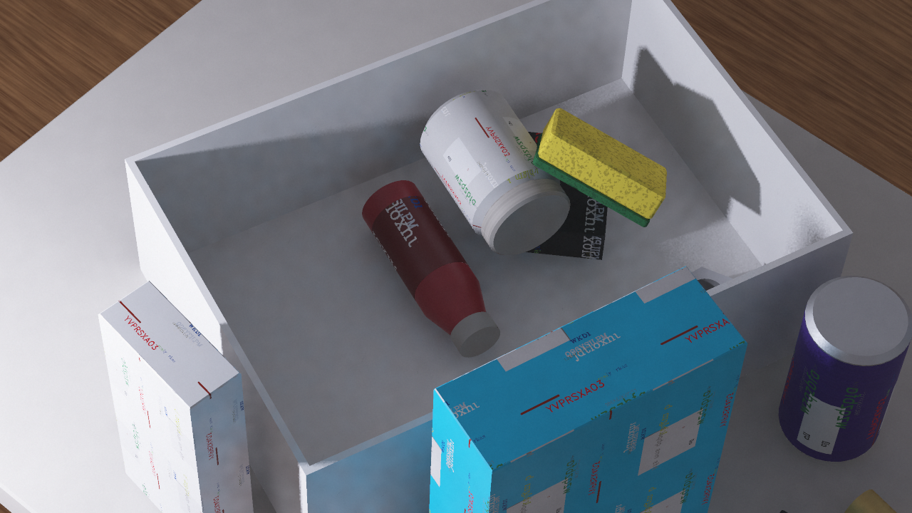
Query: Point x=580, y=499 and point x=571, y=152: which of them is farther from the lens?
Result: Point x=571, y=152
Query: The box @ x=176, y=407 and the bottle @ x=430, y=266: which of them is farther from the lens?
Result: The bottle
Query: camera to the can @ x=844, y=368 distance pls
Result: Roughly 1.37 m
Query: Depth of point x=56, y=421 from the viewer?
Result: Roughly 1.47 m
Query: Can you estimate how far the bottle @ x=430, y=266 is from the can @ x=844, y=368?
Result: Roughly 0.28 m
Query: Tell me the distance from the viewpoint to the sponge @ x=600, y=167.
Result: Roughly 1.47 m
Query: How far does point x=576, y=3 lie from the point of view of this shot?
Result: Roughly 1.55 m
